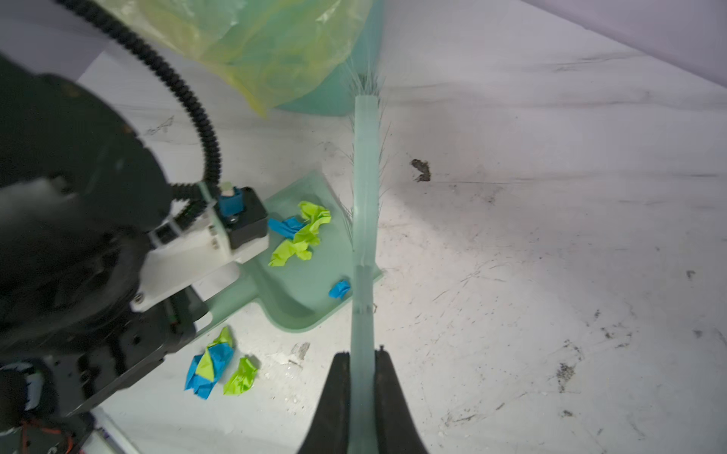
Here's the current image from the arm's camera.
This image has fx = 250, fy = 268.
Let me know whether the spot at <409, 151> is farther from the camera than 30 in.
no
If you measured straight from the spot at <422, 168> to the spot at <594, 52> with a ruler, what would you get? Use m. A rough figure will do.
I get 0.27 m.
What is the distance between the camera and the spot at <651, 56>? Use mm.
I'd estimate 326 mm.
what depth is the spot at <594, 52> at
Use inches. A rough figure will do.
The depth is 13 in.
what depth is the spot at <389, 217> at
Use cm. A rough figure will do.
The spot at <389, 217> sits about 31 cm away.
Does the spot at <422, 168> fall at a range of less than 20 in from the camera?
yes
